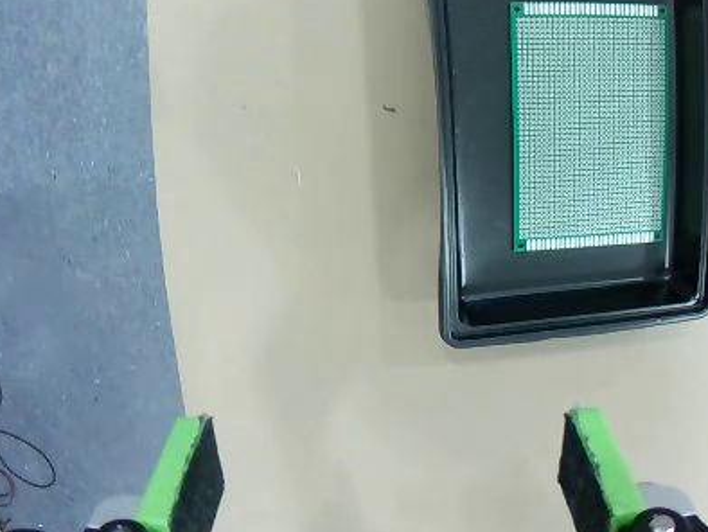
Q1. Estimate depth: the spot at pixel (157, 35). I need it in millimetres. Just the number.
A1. 279

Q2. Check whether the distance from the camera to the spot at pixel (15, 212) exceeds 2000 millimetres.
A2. no

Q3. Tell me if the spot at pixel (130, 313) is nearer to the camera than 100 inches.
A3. yes

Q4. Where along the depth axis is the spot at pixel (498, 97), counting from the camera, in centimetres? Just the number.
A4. 28.6

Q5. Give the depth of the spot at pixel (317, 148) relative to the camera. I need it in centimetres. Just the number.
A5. 29.6

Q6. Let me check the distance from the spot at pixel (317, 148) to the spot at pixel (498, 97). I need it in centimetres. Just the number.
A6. 8.7

